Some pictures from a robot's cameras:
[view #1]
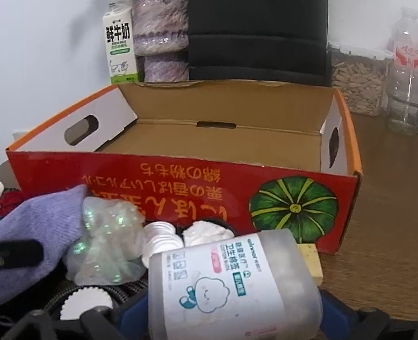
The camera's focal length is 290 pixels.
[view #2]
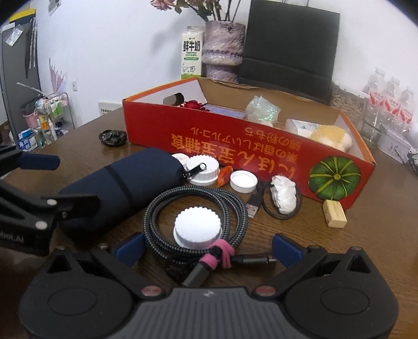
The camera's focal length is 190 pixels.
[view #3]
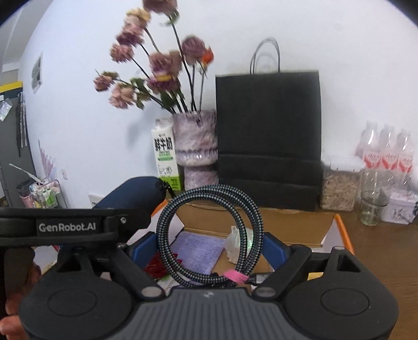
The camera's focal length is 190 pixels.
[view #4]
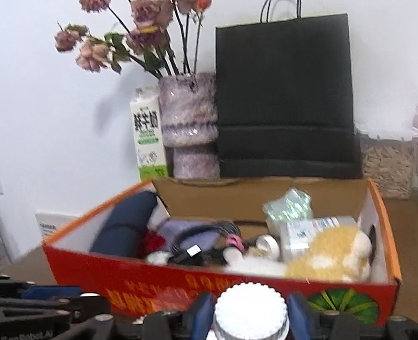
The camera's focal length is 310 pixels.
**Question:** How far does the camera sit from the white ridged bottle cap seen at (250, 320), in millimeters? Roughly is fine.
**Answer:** 121

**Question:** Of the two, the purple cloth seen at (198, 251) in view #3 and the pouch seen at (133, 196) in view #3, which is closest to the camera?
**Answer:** pouch

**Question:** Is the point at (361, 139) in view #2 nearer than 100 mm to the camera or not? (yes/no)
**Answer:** No.

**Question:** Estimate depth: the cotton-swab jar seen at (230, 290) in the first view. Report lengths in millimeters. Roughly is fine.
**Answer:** 132

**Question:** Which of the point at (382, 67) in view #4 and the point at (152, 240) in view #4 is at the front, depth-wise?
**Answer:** point at (152, 240) in view #4

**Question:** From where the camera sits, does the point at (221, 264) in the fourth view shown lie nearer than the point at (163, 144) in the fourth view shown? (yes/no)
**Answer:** Yes.

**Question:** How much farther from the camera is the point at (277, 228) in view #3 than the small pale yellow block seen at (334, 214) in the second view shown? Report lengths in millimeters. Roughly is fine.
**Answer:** 159

